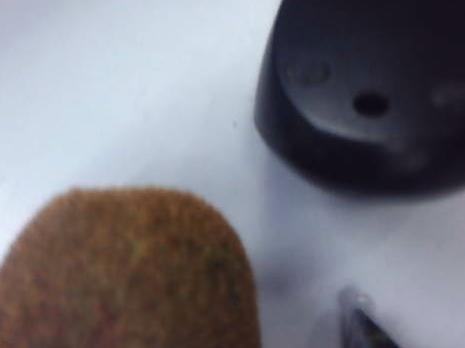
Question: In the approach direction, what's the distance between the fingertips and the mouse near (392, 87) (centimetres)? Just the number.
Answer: 1.8

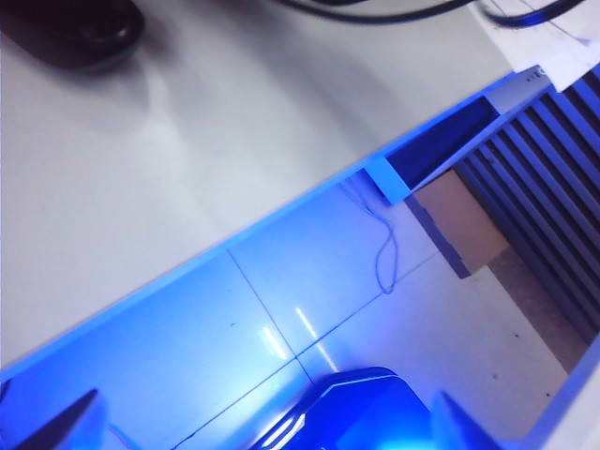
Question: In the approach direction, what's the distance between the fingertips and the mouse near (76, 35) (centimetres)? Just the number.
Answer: 19.3

